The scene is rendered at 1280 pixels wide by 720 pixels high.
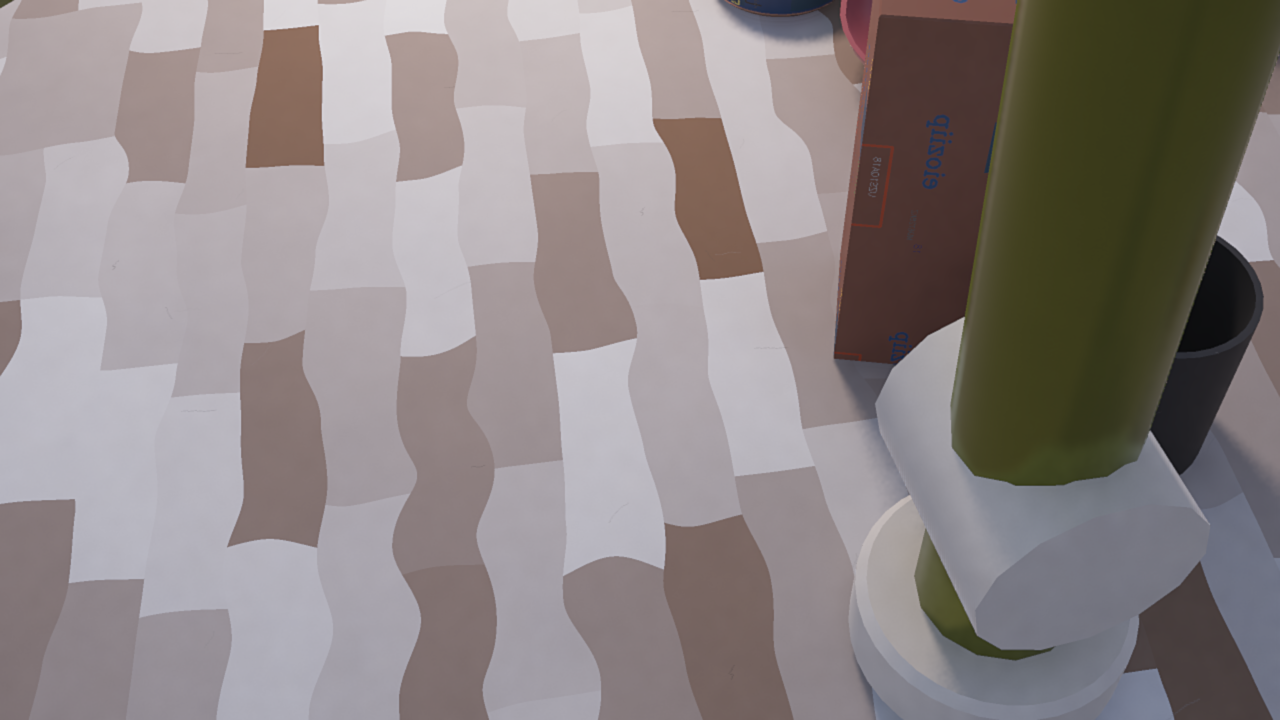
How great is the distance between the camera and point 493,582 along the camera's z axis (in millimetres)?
600

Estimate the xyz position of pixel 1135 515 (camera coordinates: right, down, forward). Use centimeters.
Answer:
(15.2, 4.8, 44.7)

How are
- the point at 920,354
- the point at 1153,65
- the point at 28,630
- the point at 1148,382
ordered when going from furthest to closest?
1. the point at 28,630
2. the point at 920,354
3. the point at 1148,382
4. the point at 1153,65

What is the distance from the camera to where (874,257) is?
24.53 inches

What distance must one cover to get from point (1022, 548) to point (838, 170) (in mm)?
350

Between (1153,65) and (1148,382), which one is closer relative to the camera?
(1153,65)

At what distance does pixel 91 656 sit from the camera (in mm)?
581

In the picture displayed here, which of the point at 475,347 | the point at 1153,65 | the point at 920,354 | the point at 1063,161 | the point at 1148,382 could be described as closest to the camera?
the point at 1153,65

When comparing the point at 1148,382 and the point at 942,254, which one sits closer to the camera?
the point at 1148,382

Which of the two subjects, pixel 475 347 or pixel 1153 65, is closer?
pixel 1153 65

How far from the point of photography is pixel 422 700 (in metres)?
0.57

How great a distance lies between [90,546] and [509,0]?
413 millimetres

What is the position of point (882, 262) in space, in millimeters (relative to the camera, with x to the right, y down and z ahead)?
(104, -42, 625)

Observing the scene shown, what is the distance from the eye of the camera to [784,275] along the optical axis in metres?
0.71

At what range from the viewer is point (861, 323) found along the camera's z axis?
65.5cm

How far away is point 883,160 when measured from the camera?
22.90 inches

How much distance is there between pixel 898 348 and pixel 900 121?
0.13 m

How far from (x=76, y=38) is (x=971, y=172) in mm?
541

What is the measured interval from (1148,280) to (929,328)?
0.27 m

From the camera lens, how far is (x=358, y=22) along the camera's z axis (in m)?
0.85

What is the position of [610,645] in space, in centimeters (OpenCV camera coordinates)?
(-1.2, 11.4, 58.1)

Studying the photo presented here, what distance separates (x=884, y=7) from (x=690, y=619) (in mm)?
250

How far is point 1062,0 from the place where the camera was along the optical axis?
33.0 centimetres
